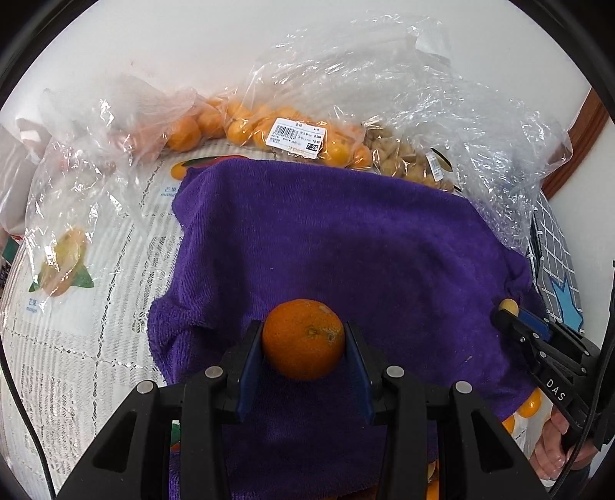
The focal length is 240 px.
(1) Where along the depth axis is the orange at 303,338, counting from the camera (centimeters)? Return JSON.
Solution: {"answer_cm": 9.8}
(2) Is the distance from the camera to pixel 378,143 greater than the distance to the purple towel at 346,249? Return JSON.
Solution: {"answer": true}
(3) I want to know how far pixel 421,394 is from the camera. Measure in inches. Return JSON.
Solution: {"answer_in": 2.4}
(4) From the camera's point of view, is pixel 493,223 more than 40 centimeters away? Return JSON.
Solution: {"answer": false}
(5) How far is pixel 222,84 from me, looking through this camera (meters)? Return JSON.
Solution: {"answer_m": 0.222}
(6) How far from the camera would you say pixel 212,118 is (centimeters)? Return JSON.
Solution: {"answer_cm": 21.9}
